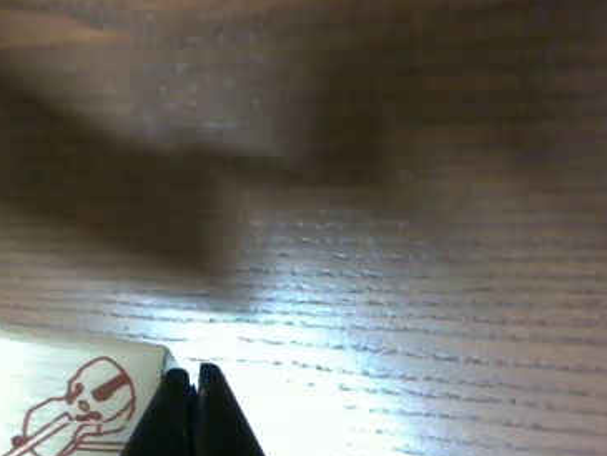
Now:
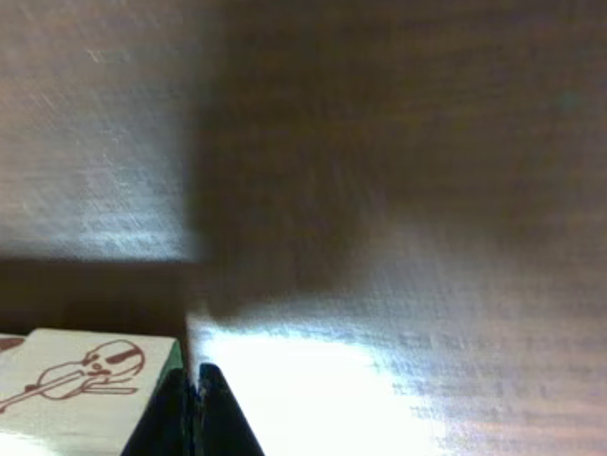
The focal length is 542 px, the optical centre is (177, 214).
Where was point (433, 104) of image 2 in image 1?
[465, 177]
